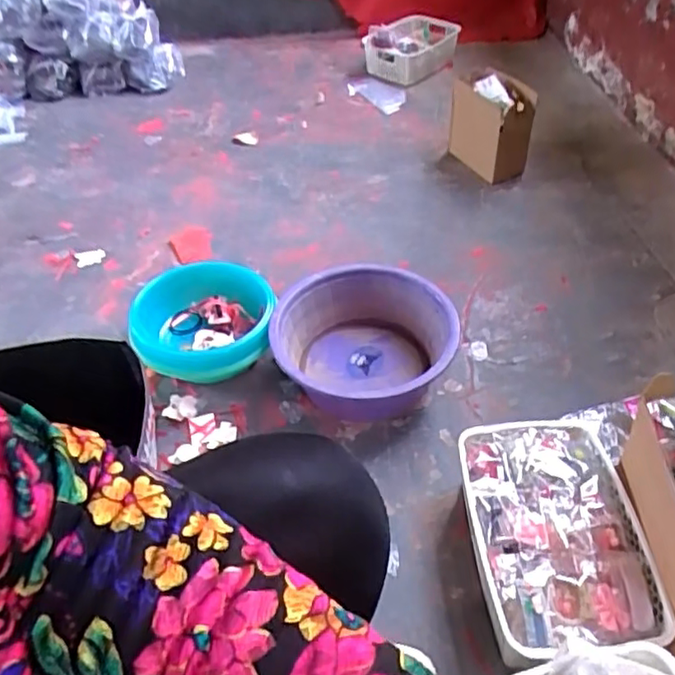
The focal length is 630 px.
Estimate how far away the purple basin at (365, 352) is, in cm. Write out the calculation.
Opposite edges: (268, 340), (461, 340)
Actual size ≈ 30.9 cm
Size in the image = 461 - 268 = 193 px
Distance = focal length * actual size / size in the image = 630 * 30.9 / 193 = 100.9 cm
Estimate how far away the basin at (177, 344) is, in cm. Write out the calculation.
Opposite edges: (127, 322), (269, 322)
Actual size ≈ 24.0 cm
Size in the image = 269 - 127 = 142 px
Distance = focal length * actual size / size in the image = 630 * 24.0 / 142 = 106.5 cm
